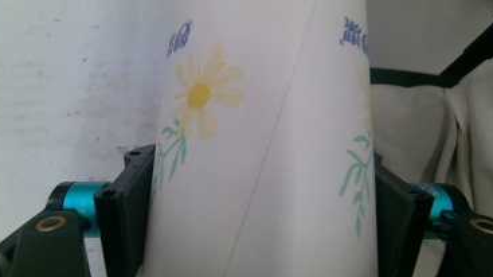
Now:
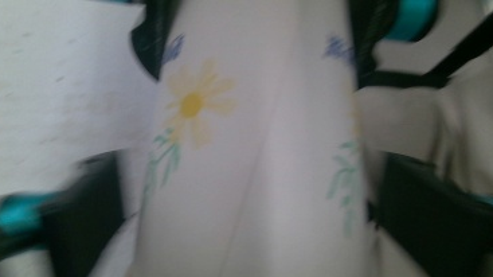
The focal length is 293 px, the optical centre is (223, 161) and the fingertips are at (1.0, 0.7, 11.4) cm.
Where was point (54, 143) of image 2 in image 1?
[78, 115]
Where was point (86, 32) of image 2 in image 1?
[110, 19]
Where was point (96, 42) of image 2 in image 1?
[118, 28]
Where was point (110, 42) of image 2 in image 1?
[131, 28]
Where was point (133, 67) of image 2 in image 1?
[151, 50]
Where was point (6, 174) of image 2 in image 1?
[34, 141]
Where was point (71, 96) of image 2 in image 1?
[94, 75]
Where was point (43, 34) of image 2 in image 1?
[71, 20]
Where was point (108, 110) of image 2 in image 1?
[126, 89]
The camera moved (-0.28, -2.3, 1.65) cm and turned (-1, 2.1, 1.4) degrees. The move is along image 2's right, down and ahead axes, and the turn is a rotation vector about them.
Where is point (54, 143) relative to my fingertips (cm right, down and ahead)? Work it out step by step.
In image 1: (78, 115)
Lens distortion: small
Corrected for the turn = (78, 115) rotated by (1, -2.1, -1.4) degrees = (63, 113)
Disparity in y = 113 − 143 = -30 px
Pixels from centre = 113 − 161 = -48 px
Depth = (focal length × move down − pixels from centre × move ahead) / disparity = (293 × (-2.3) − (-48) × 1.65) / (-30) = (-673.9 − (-79.2)) / (-30) = -594.7 / (-30) = 19.8 cm
Right of the camera = (x − centre x) × depth / focal length = (54 − 223) × 19.8 / 293 = -11.4 cm
Down from the camera = (y − centre y) × depth / focal length = (143 − 161) × 19.8 / 293 = -1.2 cm
From the fingertips = (right, down, depth) − fingertips = (-11.4, -1.2, 19.8) − (1.0, 0.7, 11.4) = (-12.4, -1.9, 8.4) cm
Between the fingers? no
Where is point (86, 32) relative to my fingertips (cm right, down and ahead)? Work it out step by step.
In image 1: (110, 19)
Lens distortion: small
Corrected for the turn = (110, 19) rotated by (1, -2.1, -1.4) degrees = (93, 13)
Disparity in y = 13 − 32 = -19 px
Pixels from centre = 13 − 161 = -148 px
Depth = (focal length × move down − pixels from centre × move ahead) / disparity = (293 × (-2.3) − (-148) × 1.65) / (-19) = (-673.9 − (-244.2)) / (-19) = -429.7 / (-19) = 22.6 cm
Right of the camera = (x − centre x) × depth / focal length = (86 − 223) × 22.6 / 293 = -10.6 cm
Down from the camera = (y − centre y) × depth / focal length = (32 − 161) × 22.6 / 293 = -10.0 cm
From the fingertips = (right, down, depth) − fingertips = (-10.6, -10.0, 22.6) − (1.0, 0.7, 11.4) = (-11.6, -10.7, 11.2) cm
Between the fingers? no
